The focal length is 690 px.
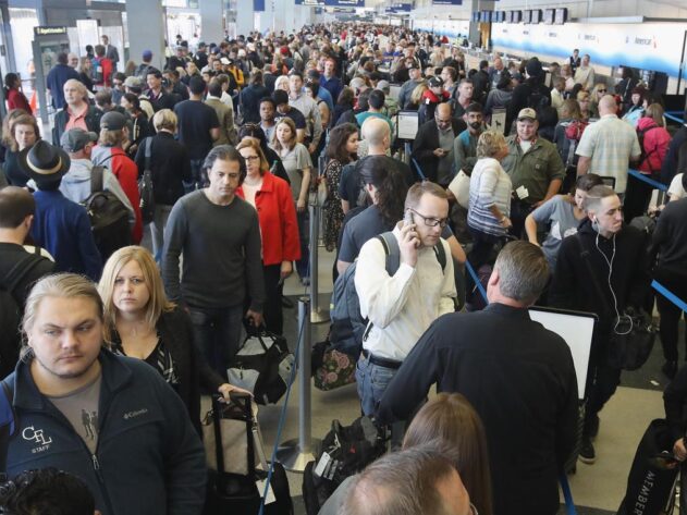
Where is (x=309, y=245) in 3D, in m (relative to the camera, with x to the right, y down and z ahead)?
(-0.31, -0.11, 6.40)

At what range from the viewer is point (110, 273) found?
2.92 metres

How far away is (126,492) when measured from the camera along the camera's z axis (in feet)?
7.09

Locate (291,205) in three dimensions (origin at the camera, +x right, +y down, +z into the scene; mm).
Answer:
(-378, -381, 5057)

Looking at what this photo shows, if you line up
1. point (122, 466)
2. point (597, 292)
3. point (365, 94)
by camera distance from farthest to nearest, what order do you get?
point (365, 94) → point (597, 292) → point (122, 466)

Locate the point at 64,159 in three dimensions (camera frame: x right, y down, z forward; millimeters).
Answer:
(-1837, -648, 4679)

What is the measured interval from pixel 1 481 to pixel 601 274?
10.3ft

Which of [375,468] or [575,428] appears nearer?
[375,468]

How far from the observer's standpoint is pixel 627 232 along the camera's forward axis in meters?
3.90

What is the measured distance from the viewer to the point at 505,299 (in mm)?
2472

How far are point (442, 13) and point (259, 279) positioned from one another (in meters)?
48.3

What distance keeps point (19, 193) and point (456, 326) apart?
7.68ft

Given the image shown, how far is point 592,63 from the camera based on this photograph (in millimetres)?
22431

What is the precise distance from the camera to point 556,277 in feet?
13.1

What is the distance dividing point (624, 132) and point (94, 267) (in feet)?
17.3

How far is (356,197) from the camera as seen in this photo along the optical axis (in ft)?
18.3

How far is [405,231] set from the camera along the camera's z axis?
303cm

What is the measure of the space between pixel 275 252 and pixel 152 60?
611 inches

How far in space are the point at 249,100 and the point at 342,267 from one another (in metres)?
7.00

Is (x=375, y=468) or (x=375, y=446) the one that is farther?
(x=375, y=446)

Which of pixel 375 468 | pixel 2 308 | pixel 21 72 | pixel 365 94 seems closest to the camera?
pixel 375 468

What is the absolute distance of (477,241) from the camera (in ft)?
18.7

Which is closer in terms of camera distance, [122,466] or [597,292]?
[122,466]
